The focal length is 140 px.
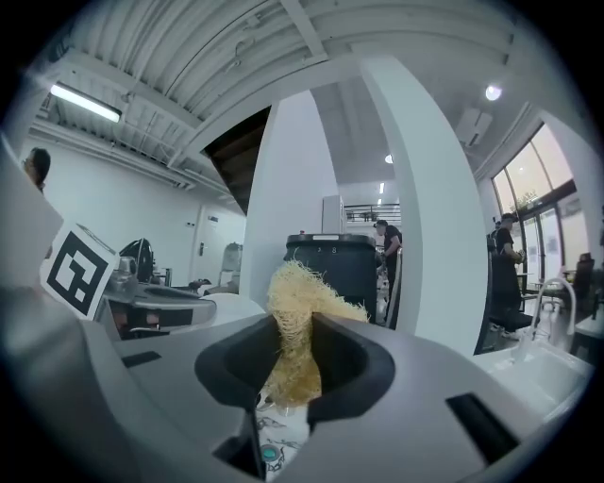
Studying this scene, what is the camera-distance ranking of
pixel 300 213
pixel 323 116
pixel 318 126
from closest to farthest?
pixel 300 213, pixel 318 126, pixel 323 116

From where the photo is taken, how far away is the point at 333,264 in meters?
0.70

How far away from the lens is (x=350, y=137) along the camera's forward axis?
3.76m

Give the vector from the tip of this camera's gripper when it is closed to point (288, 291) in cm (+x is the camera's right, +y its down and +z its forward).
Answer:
(-0.1, -1.3, 0.7)

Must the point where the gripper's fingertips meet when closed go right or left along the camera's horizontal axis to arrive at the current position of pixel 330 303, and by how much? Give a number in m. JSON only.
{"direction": "right", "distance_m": 0.034}

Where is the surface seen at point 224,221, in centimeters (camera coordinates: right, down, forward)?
(-189.9, -57.5, 340.7)

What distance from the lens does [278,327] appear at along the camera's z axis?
0.10 m

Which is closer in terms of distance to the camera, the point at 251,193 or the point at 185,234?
the point at 251,193

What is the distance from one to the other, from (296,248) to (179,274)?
3044 millimetres

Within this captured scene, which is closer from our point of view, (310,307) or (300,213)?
(310,307)

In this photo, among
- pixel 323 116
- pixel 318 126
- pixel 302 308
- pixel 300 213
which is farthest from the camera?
pixel 323 116

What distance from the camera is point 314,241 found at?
0.71 meters

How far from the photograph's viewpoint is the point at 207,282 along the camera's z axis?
1.84 m

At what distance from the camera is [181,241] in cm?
249.7

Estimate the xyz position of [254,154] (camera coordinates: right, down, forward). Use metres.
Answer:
(-0.582, -1.194, 1.677)

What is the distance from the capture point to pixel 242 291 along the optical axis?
805mm

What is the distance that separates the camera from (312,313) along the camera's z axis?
0.347 ft

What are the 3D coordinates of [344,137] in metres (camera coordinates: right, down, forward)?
(1.499, -3.397, 3.806)

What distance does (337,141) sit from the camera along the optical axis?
4.02 metres

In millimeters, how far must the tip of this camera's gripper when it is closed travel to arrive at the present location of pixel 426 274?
351

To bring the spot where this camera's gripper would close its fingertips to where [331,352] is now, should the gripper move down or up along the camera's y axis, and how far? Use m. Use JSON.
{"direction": "down", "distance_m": 0.019}

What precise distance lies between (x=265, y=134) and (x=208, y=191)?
2.75m

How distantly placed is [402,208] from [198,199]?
3.60 meters

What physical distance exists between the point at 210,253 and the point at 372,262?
3482mm

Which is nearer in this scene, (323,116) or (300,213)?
(300,213)

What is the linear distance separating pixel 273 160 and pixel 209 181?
2.12 m

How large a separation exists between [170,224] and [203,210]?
82.6cm
